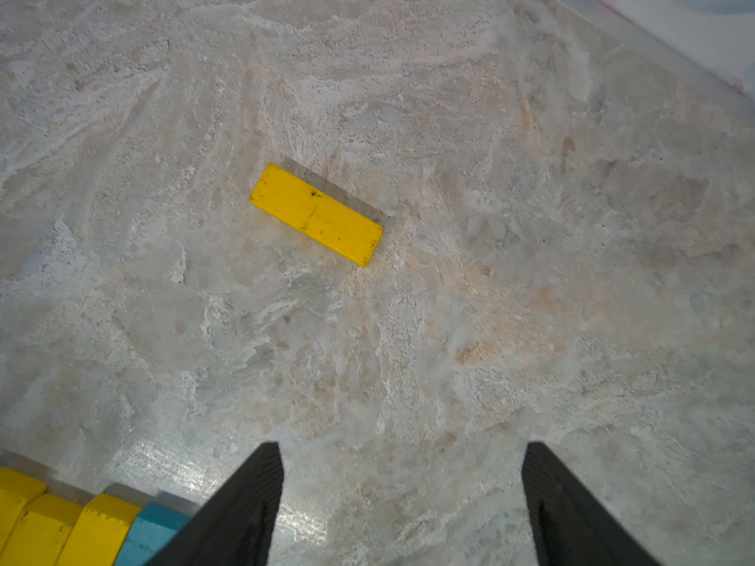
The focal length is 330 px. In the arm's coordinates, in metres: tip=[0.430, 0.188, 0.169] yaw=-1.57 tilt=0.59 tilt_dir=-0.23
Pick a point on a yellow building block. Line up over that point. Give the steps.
Yellow building block: pixel (107, 515)
Going straight down, the gripper lands at: (377, 369)
Error right in the picture ≈ -0.165 m
Error up in the picture ≈ -0.079 m
Picture right, in the arm's axes = (cos(yaw), sin(yaw)) = (cos(-1.57), sin(-1.57)) = (0.001, -1.000)
Picture up, in the arm's axes = (-sin(yaw), cos(yaw)) = (1.000, 0.001)
Move = error right × picture right + error up × picture up = -0.165 × (0.001, -1.000) + (-0.079) × (1.000, 0.001) = (-0.079, 0.165) m
Goal = tip + move = (0.430, 0.188) + (-0.079, 0.165) = (0.351, 0.353) m
Length of the move = √((-0.079)² + 0.165²) = 0.183 m
Lined up before moving (within 0.02 m)? 0.183 ≥ 0.02, so no
